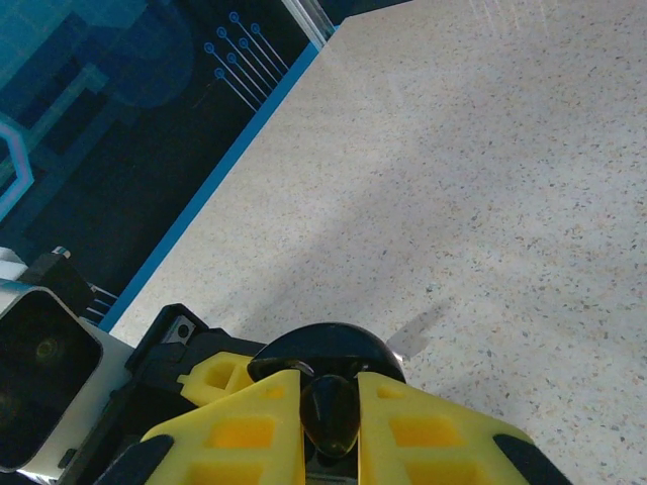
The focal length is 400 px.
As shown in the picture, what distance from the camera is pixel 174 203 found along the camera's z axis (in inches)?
28.32

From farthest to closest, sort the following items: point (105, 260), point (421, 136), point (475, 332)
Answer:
point (105, 260)
point (421, 136)
point (475, 332)

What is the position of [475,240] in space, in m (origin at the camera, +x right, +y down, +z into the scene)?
(0.123, -0.005, 0.323)

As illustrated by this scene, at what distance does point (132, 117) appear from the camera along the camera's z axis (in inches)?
25.21

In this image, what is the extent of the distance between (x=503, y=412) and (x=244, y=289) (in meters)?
0.312

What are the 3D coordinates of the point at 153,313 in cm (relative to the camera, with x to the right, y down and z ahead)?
(-24.9, 9.7, 57.2)

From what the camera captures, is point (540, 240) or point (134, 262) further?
point (134, 262)

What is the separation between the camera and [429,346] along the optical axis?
299mm

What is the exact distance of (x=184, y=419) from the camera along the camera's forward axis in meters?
0.069

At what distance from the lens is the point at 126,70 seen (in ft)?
2.028

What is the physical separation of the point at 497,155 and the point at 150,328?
1.046ft

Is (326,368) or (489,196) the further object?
(489,196)

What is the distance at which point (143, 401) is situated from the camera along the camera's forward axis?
0.486 feet

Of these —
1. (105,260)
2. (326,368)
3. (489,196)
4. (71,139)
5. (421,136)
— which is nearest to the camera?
(326,368)

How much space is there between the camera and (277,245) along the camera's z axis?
0.481 m

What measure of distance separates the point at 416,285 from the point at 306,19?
64.4 centimetres

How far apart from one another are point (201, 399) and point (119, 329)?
550 mm

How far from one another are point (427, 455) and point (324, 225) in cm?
39.4

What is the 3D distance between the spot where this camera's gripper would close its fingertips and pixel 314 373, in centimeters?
1.2

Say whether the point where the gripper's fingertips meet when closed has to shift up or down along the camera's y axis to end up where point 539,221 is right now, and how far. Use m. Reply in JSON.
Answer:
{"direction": "up", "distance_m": 0.054}

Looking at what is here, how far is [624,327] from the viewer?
233mm

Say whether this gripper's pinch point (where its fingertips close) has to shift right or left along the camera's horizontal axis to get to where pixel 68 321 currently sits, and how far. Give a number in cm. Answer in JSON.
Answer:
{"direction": "left", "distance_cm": 8.2}

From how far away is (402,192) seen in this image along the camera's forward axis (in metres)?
0.403

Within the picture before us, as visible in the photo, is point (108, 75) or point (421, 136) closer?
point (421, 136)

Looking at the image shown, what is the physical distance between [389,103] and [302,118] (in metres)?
0.167

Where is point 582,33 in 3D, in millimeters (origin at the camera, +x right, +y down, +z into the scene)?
(246, -203, 373)

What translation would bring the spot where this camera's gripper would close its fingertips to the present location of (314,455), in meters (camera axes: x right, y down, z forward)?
(-0.004, 0.019, 0.007)
